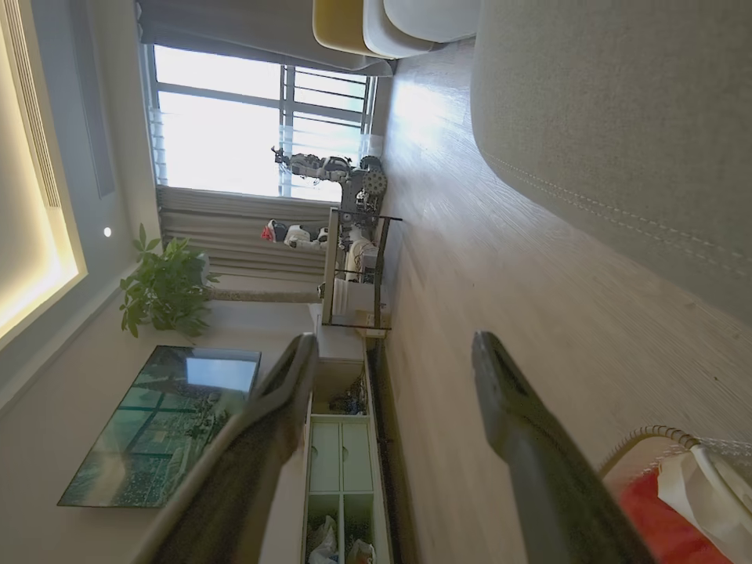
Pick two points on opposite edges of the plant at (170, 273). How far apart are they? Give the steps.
Actual span ≈ 76.5 cm
Endpoints: (157, 330), (179, 238)
Span in the image = √((179 − 157)² + (330 − 238)²) = 95 px
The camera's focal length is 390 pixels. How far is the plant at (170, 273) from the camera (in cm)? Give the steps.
Distance = focal length × actual span ÷ span in the image = 390 × 76.5 ÷ 95 = 314.1 cm
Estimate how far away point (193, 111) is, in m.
3.531
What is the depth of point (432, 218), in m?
1.761
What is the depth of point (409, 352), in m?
2.054
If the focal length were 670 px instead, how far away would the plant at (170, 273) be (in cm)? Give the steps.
Distance = focal length × actual span ÷ span in the image = 670 × 76.5 ÷ 95 = 539.5 cm
